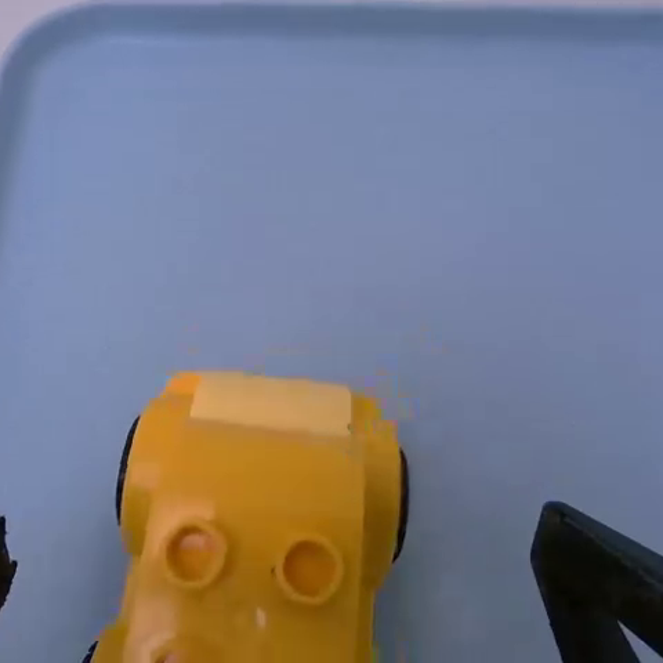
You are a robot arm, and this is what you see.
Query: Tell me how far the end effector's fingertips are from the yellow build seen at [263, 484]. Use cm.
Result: approx. 1.7 cm
